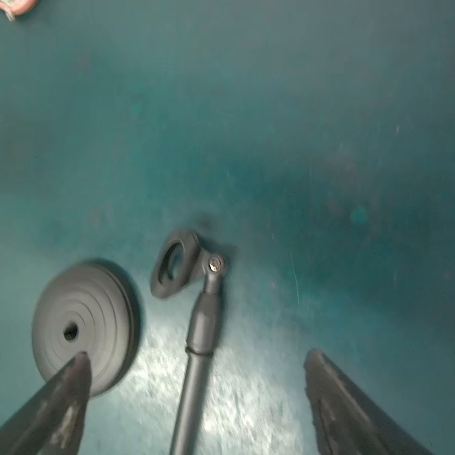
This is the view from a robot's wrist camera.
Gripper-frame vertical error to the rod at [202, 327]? down by 77 mm
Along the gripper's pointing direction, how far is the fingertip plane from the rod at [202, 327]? 90 mm
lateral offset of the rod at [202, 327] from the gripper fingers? right by 7 mm
